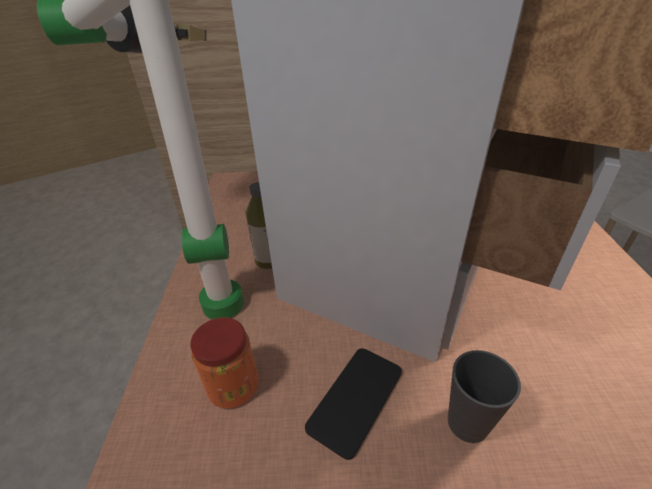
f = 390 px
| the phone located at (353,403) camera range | 52 cm |
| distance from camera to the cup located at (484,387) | 49 cm |
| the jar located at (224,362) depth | 47 cm |
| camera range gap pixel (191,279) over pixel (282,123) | 27 cm |
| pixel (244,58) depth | 44 cm |
